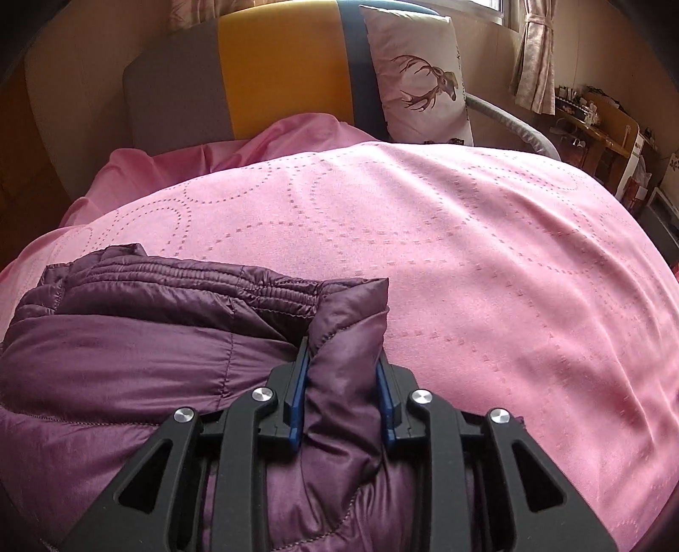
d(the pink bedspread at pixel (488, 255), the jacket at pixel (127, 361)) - 22.7 cm
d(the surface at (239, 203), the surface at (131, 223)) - 13.8 cm
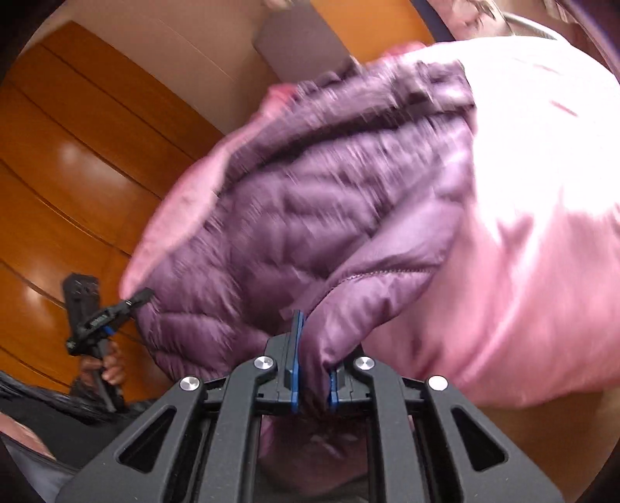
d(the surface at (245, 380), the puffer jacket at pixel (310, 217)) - 16.1 cm
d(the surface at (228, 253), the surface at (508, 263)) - 26.5 cm
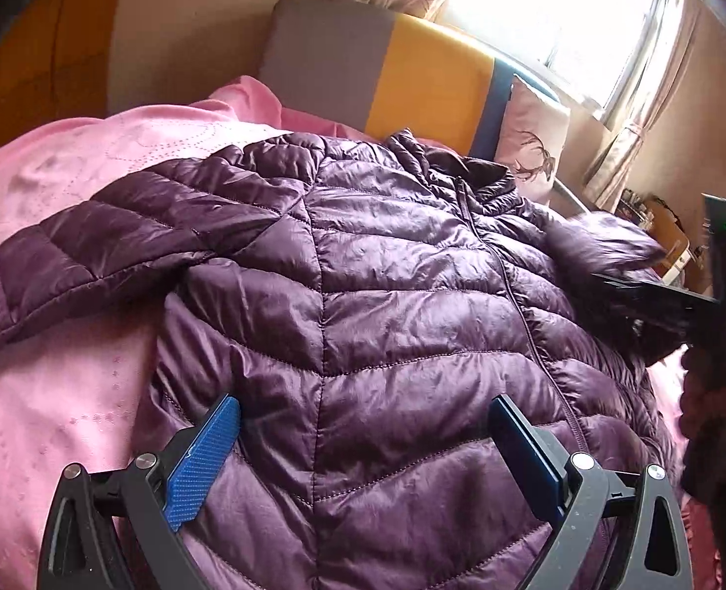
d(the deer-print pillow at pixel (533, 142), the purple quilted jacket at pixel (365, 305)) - 106.3 cm
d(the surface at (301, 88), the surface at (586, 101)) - 150.7 cm
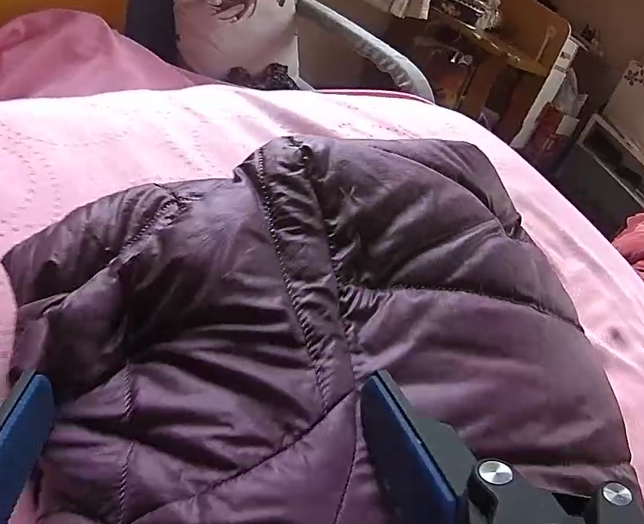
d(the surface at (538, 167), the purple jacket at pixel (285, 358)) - 252.9 cm
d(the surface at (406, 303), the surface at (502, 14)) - 223.1 cm
